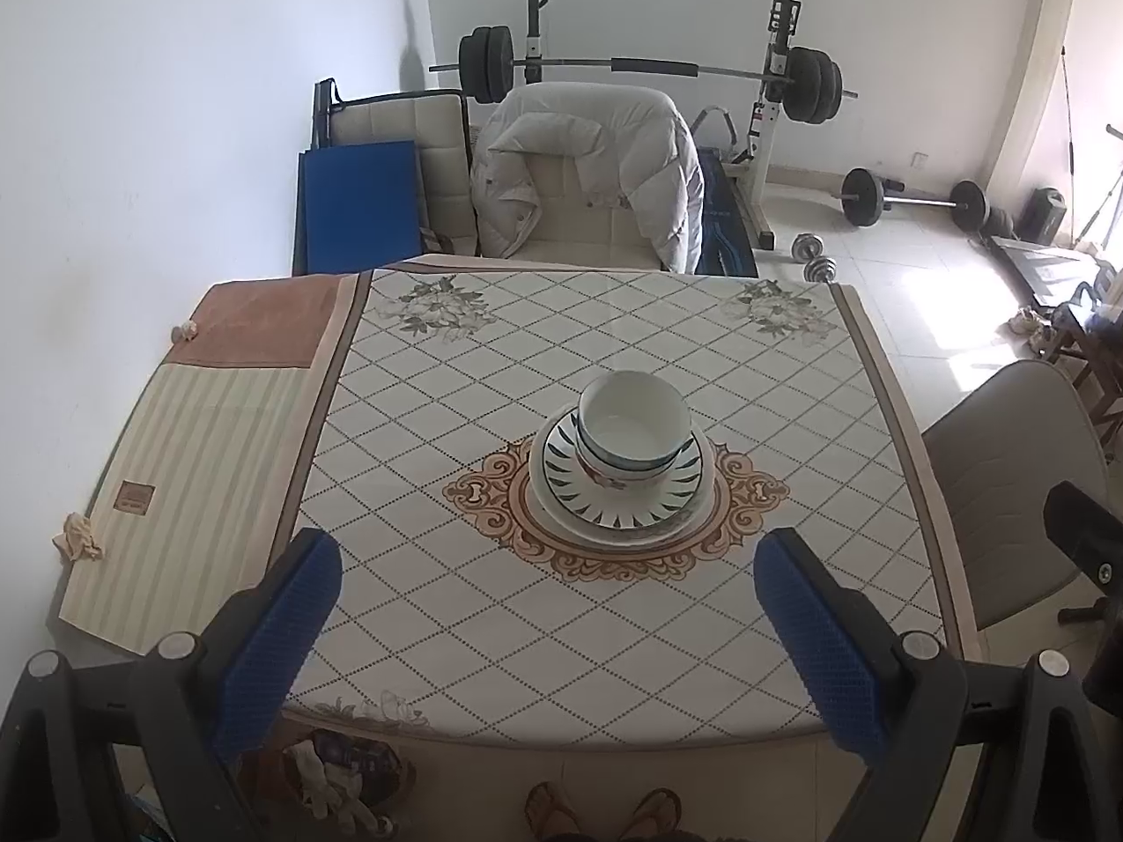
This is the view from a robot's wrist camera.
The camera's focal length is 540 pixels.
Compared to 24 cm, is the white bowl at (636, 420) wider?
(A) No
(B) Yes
A
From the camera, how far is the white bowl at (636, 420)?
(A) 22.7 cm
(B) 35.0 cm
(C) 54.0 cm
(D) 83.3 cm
C
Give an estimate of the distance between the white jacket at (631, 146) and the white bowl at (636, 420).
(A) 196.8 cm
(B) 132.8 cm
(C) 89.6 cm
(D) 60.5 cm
C
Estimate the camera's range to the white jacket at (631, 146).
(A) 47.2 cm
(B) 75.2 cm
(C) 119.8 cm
C
